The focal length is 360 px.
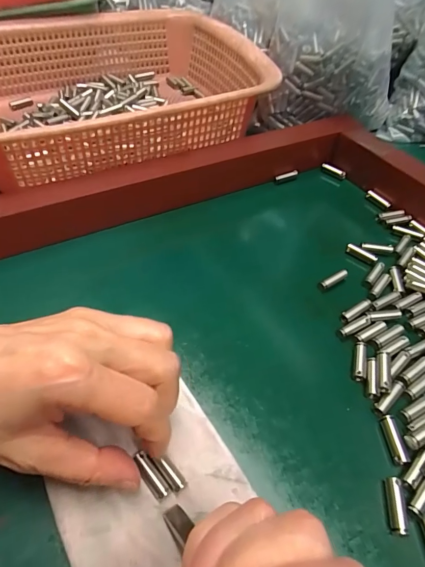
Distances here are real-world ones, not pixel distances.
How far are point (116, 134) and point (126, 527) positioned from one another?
10.46 inches

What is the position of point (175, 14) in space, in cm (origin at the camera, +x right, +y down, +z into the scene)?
(-4.4, -31.5, 42.2)

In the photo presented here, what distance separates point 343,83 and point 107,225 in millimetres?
252

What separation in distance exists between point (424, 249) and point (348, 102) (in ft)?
0.550

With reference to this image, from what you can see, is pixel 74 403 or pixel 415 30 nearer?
pixel 74 403

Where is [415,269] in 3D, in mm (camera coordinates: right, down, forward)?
(156, -10, 277)

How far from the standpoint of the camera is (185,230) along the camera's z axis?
13.41 inches

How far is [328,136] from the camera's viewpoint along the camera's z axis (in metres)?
0.340

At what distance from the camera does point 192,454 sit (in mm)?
194

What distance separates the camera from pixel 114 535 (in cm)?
16.6

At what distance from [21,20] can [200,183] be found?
0.268 meters

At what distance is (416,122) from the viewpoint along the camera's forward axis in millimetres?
389

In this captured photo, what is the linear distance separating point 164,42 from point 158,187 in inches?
9.96

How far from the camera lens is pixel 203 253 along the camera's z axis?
53.4 cm

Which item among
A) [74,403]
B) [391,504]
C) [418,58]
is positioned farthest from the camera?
[418,58]

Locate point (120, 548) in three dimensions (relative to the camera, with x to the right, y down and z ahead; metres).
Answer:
(-0.042, 0.120, 0.163)

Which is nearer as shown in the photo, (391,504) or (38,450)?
(38,450)

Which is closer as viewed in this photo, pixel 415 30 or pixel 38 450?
pixel 38 450

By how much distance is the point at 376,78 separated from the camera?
0.348 meters

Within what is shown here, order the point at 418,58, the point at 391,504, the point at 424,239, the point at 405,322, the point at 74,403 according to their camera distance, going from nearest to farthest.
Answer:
the point at 74,403, the point at 391,504, the point at 405,322, the point at 424,239, the point at 418,58

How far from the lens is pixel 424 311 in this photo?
0.253 m

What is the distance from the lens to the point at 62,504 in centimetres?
17.3
